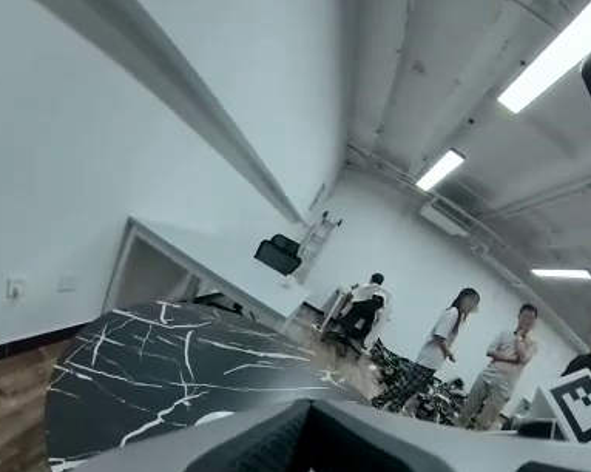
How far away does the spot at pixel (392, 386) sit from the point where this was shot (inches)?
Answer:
76.0 inches
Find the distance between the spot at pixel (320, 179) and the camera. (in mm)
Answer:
3812 millimeters
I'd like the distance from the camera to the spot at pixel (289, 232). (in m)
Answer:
4.094 meters
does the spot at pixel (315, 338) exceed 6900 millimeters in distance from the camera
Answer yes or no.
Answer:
no
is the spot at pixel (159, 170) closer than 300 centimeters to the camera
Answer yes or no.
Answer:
yes
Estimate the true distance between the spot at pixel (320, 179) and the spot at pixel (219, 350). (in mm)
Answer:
3552 millimeters
